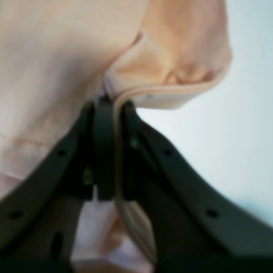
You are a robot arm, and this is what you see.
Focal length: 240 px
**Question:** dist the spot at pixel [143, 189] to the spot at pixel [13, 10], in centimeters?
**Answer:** roughly 12.1 cm

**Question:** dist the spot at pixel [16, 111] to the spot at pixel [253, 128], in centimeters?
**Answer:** roughly 15.4 cm

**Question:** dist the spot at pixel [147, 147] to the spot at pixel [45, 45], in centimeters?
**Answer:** roughly 8.9 cm

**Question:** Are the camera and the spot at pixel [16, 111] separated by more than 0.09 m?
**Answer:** yes

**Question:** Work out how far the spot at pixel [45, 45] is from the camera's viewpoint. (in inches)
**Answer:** roughly 5.1 in

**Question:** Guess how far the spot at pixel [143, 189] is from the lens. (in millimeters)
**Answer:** roughly 88 mm

